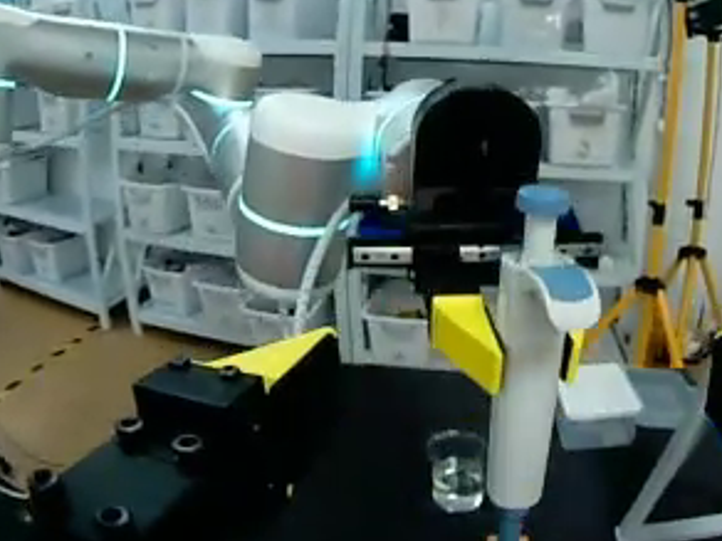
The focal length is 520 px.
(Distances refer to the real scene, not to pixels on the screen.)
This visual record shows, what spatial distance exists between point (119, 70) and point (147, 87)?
2.09 inches

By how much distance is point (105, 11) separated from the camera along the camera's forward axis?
6.999ft

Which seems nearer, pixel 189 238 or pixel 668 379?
pixel 668 379

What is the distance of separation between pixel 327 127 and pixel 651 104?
1.994 metres

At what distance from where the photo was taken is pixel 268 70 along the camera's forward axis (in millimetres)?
2373

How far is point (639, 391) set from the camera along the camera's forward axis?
2.269 ft

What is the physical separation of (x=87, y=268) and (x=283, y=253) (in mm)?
2964

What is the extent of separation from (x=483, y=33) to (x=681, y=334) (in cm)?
156.5

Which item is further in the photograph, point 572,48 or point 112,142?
point 112,142

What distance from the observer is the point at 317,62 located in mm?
2304

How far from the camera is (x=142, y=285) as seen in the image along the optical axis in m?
2.683

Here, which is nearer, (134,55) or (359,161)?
(359,161)

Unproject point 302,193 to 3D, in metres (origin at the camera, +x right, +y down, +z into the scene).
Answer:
(-0.045, -0.057, 0.400)

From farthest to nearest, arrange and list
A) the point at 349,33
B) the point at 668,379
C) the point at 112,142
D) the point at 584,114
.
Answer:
the point at 112,142, the point at 349,33, the point at 584,114, the point at 668,379

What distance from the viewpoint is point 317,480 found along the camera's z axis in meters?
0.625

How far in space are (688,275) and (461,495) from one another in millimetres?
1768

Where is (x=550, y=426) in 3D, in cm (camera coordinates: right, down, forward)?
(7.2, 6.6, 19.8)

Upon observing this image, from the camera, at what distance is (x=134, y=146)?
221.3 centimetres

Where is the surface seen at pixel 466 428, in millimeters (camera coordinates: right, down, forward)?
(135, 228, 715)

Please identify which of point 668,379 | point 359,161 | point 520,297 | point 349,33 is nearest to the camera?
point 520,297

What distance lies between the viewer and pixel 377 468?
64.7cm

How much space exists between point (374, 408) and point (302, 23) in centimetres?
163.6

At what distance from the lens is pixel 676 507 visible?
0.494m
